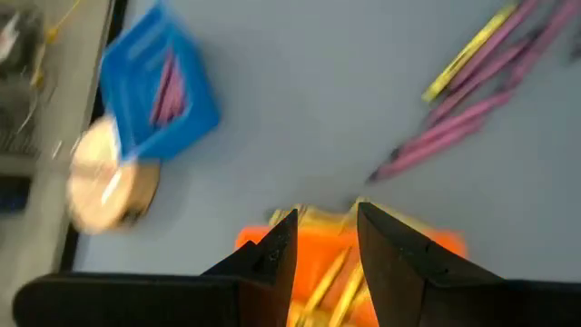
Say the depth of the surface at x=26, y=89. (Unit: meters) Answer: 2.506 m.
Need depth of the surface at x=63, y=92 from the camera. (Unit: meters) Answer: 2.225 m.
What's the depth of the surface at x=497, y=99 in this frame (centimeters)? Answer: 20.6 cm.
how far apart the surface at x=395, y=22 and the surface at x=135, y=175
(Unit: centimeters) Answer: 31.6 cm.
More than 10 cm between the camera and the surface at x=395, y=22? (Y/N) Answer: Y.
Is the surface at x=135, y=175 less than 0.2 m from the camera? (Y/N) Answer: N.
